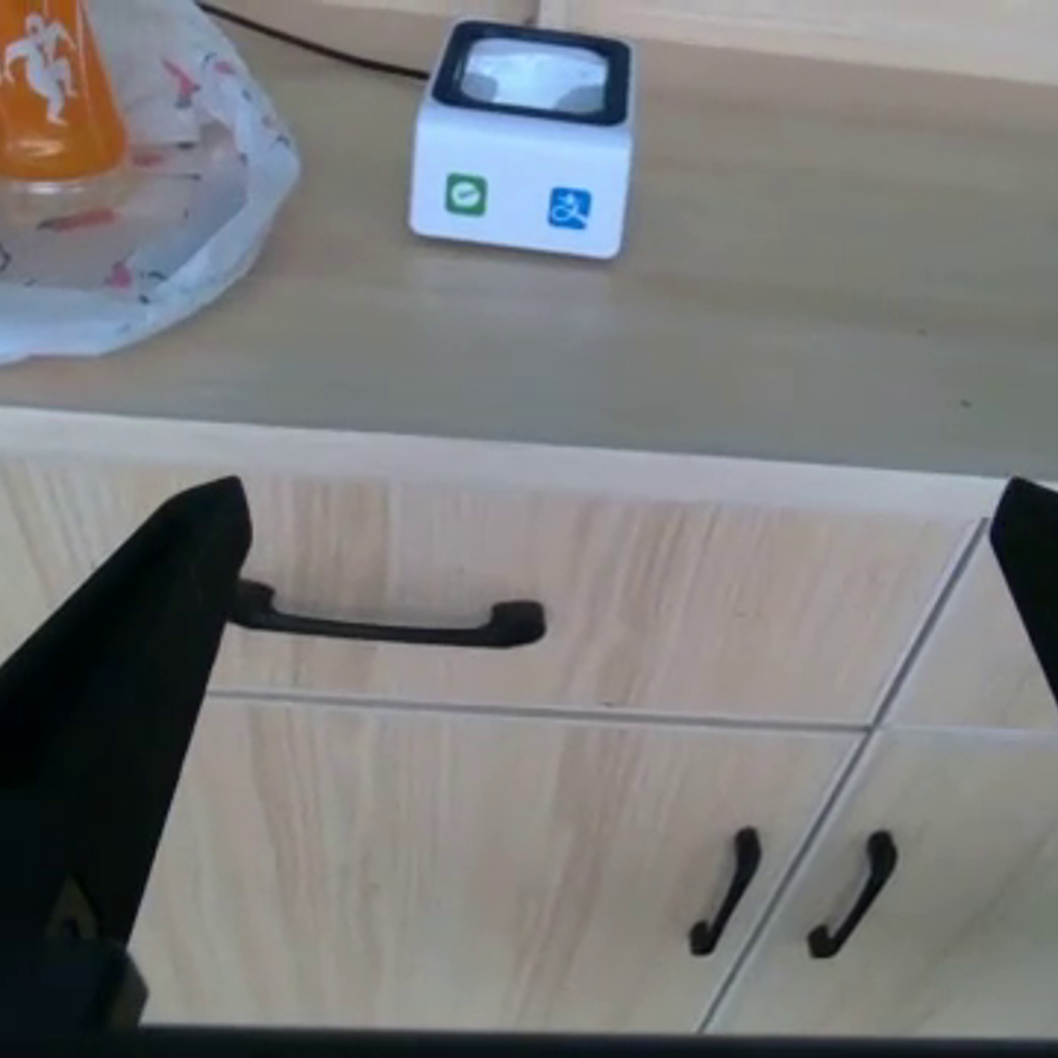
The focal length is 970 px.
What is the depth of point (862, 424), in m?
0.369
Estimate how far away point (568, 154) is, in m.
0.406
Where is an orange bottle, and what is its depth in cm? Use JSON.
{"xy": [39, 127], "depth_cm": 38.8}
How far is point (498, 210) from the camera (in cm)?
41.9
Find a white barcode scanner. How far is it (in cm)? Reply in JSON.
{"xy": [530, 104], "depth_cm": 42.2}
